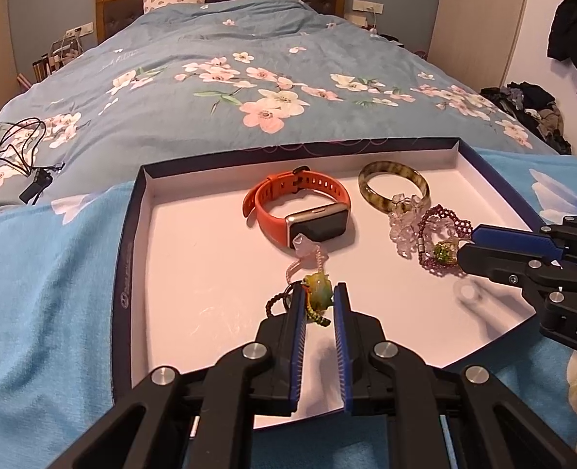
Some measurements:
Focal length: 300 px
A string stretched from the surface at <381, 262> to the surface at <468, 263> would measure 6 centimetres.
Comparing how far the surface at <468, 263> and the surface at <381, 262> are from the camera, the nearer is the surface at <468, 263>.
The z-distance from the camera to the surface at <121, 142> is 38 centimetres.
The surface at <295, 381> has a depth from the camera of 7 centimetres.
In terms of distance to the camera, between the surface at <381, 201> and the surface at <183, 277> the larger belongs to the surface at <381, 201>.
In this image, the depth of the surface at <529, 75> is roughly 116 centimetres.
